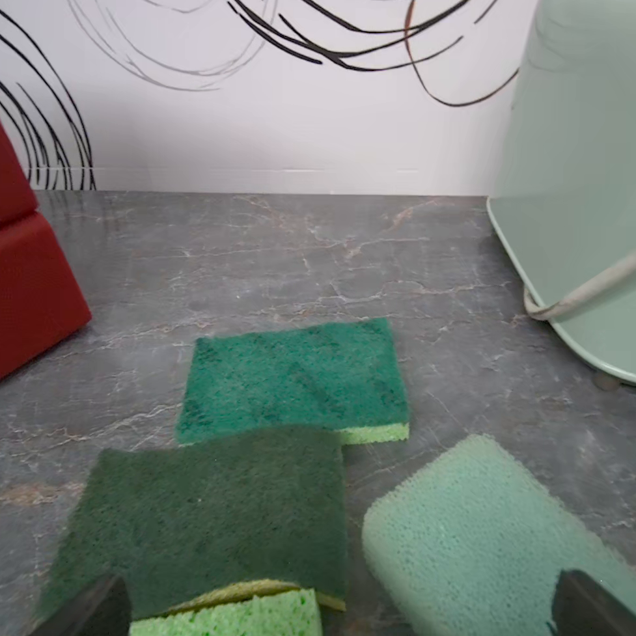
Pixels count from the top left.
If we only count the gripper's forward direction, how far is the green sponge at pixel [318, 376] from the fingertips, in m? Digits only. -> 0.141
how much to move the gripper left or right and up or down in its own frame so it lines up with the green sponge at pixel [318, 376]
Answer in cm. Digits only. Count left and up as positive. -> 1.5, -3.2
